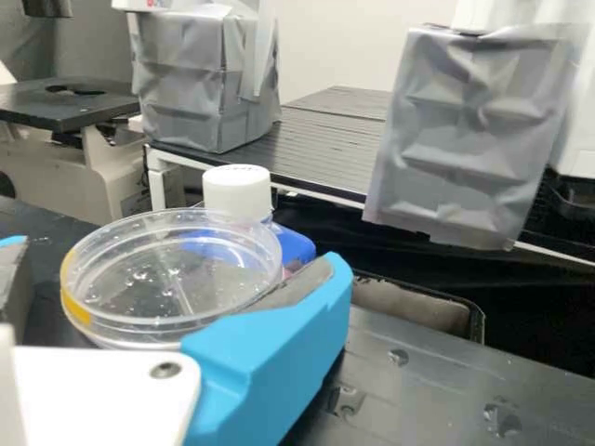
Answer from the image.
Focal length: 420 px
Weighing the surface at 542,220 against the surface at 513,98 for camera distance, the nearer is the surface at 513,98.
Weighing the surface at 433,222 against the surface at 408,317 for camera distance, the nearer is the surface at 433,222.
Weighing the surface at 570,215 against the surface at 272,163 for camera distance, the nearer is the surface at 570,215.
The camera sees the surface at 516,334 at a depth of 50.5 centimeters.
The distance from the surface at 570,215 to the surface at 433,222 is 7.5 centimeters.
